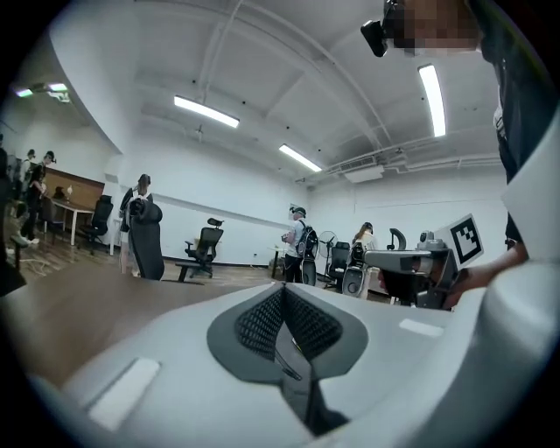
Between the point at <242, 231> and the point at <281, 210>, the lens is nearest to the point at <242, 231>.
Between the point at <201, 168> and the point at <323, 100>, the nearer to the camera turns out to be the point at <323, 100>.
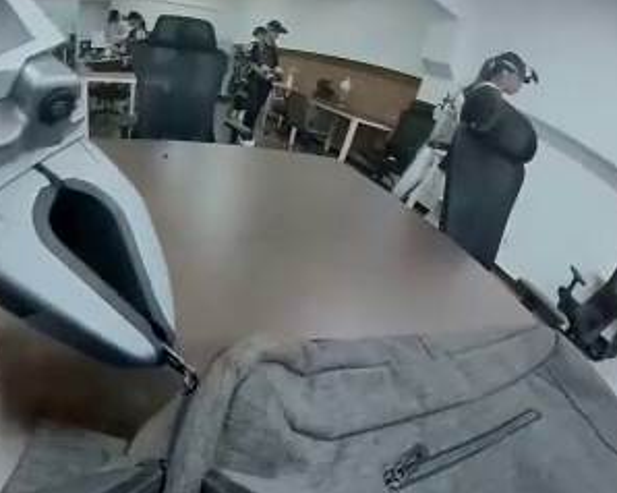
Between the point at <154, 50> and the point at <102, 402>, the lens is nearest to the point at <102, 402>.
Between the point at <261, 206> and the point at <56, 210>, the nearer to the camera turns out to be the point at <56, 210>.
